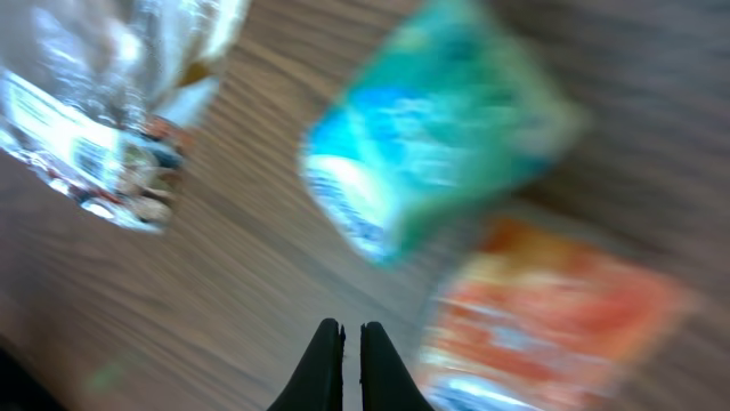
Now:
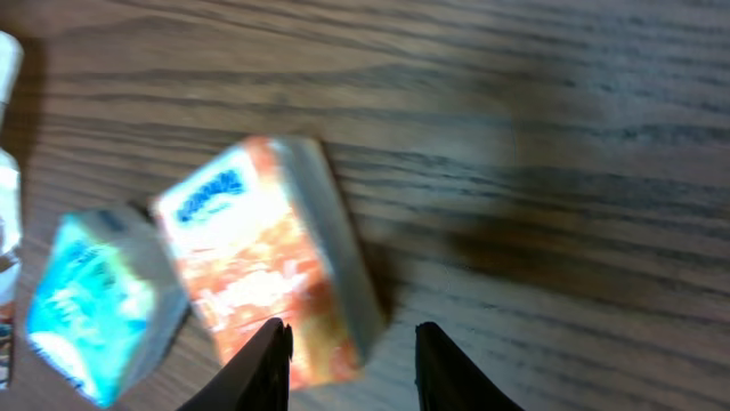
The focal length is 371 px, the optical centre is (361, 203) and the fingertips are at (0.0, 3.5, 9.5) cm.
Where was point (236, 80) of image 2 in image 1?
out of view
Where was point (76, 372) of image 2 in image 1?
[373, 220]
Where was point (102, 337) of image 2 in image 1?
[454, 176]
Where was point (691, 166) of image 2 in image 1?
out of view
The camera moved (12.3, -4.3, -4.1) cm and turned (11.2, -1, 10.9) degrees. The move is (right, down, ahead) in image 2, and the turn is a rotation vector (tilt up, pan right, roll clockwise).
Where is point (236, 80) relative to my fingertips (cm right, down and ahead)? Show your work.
In image 1: out of view, so can't triangulate
Depth ≈ 13.2 cm
Right of the camera = (x - centre x) * depth / focal length = (236 - 361) * 13.2 / 371 = -4.4 cm
Down from the camera = (y - centre y) * depth / focal length = (80 - 203) * 13.2 / 371 = -4.4 cm
From the fingertips = (right, down, depth) - fingertips = (-4.4, -4.4, 13.2) - (0.0, 3.5, 9.5) = (-4.4, -7.9, 3.7) cm
Between the fingers? no
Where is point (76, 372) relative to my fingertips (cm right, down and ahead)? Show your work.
In image 1: (373, 220)
Lens distortion: small
Without the rotation = (373, 220) rotated by (-11.2, 1, -10.9) degrees = (390, 291)
Parallax in x = 390 - 76 = 314 px
Pixels from centre = 390 - 361 = 29 px
Depth = (focal length * move right - pixels from centre * move ahead) / parallax = (371 * 12.3 - 29 * (-4.1)) / 314 = (4563.3 - (-118.9)) / 314 = 4682.2 / 314 = 14.9 cm
Right of the camera ≈ -11.6 cm
Down from the camera ≈ 6.9 cm
From the fingertips = (right, down, depth) - fingertips = (-11.6, 6.9, 14.9) - (0.0, 3.5, 9.5) = (-11.6, 3.4, 5.4) cm
Between the fingers? no
